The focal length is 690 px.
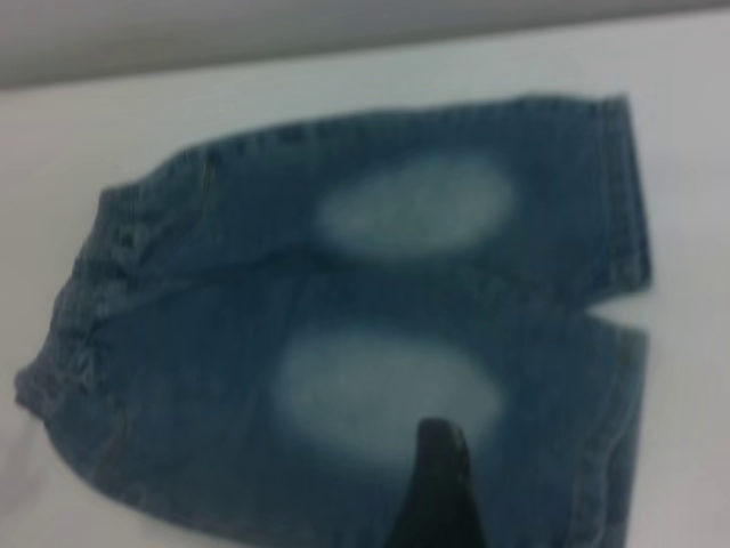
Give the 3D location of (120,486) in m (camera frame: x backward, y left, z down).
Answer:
(-0.536, 0.183, 0.158)

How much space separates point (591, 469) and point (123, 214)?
1.555 feet

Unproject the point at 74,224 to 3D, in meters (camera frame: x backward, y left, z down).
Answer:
(-0.716, 0.291, -0.057)

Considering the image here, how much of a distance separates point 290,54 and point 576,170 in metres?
0.397

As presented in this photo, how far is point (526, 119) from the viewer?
0.590 m

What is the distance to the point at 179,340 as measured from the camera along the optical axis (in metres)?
0.582

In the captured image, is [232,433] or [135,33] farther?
[135,33]

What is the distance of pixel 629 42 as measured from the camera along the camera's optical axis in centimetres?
61.1

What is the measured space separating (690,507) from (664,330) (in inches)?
4.62

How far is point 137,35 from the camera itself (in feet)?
2.694

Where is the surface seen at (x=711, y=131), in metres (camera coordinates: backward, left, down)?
(-0.543, -0.273, -0.115)

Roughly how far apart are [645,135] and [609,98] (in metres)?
0.047

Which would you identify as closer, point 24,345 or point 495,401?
point 495,401

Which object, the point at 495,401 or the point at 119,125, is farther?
the point at 119,125

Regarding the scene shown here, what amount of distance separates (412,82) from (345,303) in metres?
0.254

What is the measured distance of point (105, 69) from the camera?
2.893ft

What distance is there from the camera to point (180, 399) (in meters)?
0.553

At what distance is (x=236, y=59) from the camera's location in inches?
32.55

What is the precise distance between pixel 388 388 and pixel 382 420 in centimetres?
2.4

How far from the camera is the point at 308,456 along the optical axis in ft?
1.623

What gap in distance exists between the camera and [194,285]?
0.608 meters
